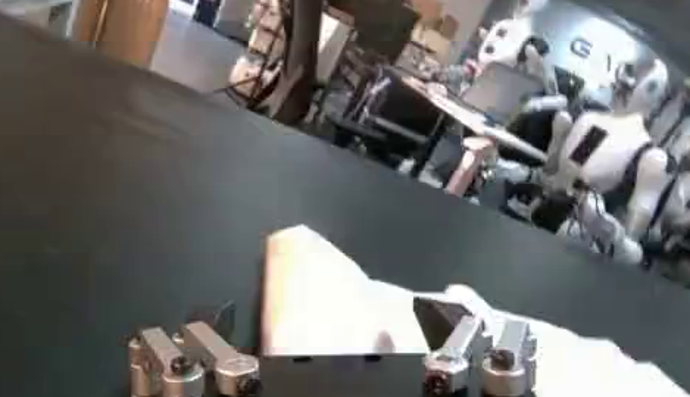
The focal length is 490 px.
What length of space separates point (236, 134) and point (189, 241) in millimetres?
210

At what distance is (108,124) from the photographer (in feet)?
1.209

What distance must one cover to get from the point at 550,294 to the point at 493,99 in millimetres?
1688

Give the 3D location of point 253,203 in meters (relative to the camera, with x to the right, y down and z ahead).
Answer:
(-0.070, 0.004, 0.366)

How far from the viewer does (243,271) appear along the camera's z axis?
28.7 cm

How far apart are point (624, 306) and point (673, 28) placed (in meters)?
6.643

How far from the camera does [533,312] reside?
43.4 cm

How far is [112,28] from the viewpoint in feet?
7.072

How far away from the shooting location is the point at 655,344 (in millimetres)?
507

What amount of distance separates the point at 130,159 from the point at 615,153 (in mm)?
2052

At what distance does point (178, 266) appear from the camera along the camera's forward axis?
0.264 meters

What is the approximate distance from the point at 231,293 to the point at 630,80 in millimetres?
2111

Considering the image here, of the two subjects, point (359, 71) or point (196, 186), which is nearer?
point (196, 186)

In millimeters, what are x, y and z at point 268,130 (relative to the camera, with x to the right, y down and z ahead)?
(-85, -75, 531)

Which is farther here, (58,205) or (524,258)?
(524,258)

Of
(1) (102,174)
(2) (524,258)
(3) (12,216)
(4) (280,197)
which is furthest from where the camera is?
(2) (524,258)

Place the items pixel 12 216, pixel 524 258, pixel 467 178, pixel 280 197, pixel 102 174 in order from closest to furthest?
pixel 12 216
pixel 102 174
pixel 280 197
pixel 524 258
pixel 467 178

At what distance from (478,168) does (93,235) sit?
178.3 cm

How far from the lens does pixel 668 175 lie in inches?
72.04

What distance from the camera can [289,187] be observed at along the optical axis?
425 millimetres

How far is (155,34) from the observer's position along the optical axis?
6.517 feet

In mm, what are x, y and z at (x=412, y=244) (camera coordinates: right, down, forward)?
(59, 41, 441)
